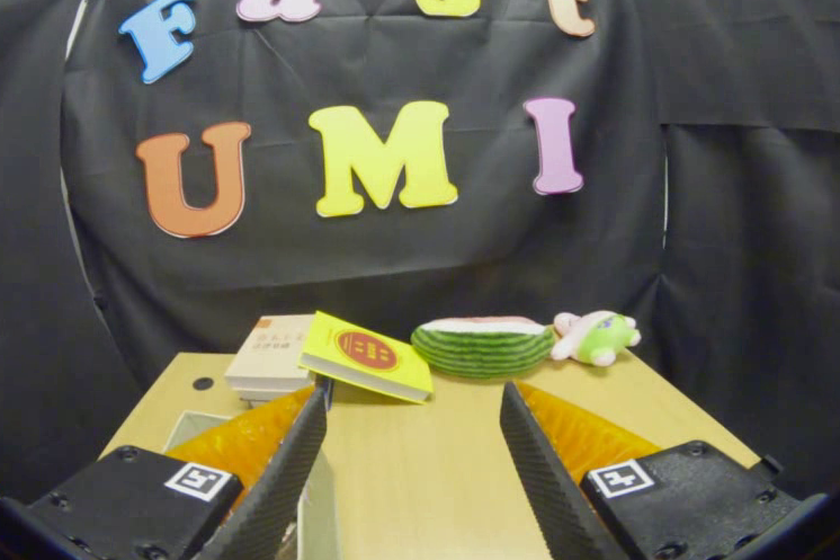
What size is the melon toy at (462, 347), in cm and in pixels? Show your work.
Actual size ≈ 28.9 cm
Endpoints: (413, 347), (551, 347)
Size in the image = 551 − 413 = 138 px
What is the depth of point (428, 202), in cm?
91.7
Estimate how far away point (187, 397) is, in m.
0.681
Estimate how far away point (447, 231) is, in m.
0.938
